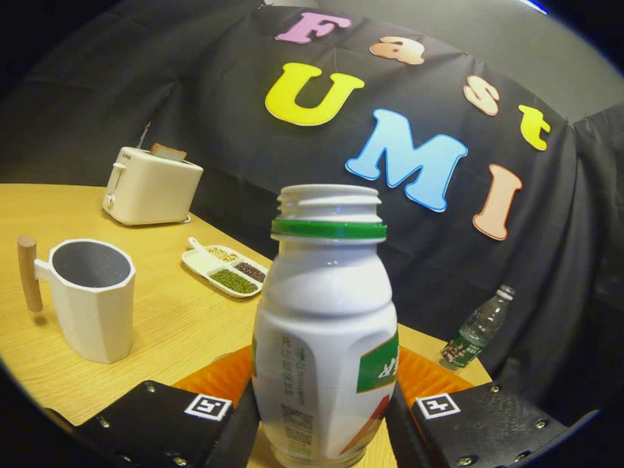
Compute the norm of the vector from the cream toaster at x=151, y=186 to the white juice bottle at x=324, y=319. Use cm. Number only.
54.0
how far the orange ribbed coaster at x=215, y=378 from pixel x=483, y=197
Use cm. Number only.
87.9
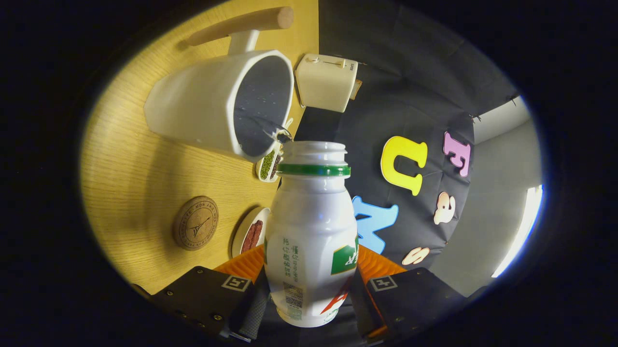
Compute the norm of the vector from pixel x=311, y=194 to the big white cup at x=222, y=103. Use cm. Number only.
6.1
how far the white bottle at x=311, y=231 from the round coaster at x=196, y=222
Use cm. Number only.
17.8
